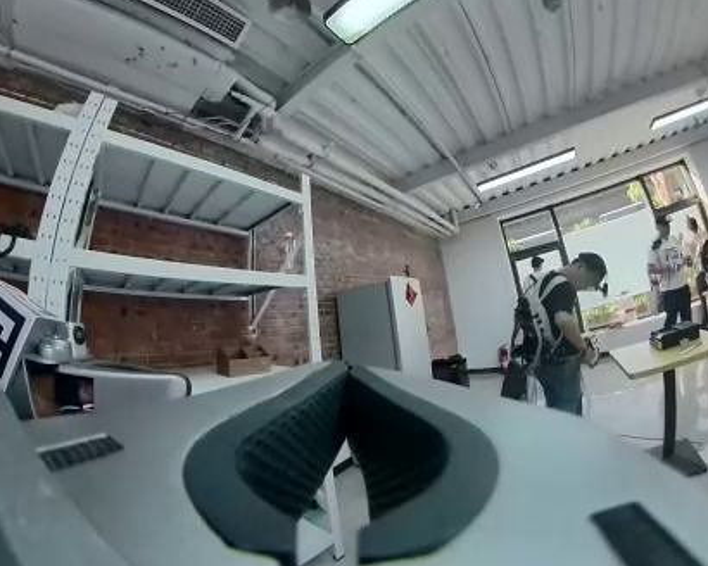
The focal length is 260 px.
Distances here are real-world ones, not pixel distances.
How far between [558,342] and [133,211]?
7.694 ft

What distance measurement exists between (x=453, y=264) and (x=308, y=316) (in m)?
3.869

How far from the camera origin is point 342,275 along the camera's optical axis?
2.380 m

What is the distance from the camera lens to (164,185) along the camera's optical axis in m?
0.939

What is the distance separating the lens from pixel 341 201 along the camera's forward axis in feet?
8.340

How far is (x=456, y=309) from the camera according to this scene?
439.1 centimetres

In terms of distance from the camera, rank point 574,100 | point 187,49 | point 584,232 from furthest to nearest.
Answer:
point 584,232 > point 574,100 > point 187,49

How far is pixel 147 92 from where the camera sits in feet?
3.233

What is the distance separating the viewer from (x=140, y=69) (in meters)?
0.837

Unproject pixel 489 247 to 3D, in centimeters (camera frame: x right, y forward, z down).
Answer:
(230.3, 411.2, -54.7)

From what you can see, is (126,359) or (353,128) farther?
(353,128)

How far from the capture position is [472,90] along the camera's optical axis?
5.470 feet

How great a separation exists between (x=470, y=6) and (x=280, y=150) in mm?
1595

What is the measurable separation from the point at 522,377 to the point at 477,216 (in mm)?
3334

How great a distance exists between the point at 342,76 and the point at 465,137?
147.8 centimetres

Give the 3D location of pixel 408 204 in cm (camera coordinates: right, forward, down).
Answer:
(63.5, 288.2, -89.9)

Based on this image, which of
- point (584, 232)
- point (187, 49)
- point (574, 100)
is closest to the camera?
point (187, 49)

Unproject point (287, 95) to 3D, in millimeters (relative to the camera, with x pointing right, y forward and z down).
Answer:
(-457, 1447, -1249)

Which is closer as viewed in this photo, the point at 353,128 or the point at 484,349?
the point at 353,128

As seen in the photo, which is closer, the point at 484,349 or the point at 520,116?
the point at 520,116

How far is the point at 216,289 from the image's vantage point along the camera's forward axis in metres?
1.289

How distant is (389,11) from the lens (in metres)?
0.754

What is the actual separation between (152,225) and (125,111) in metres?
0.753
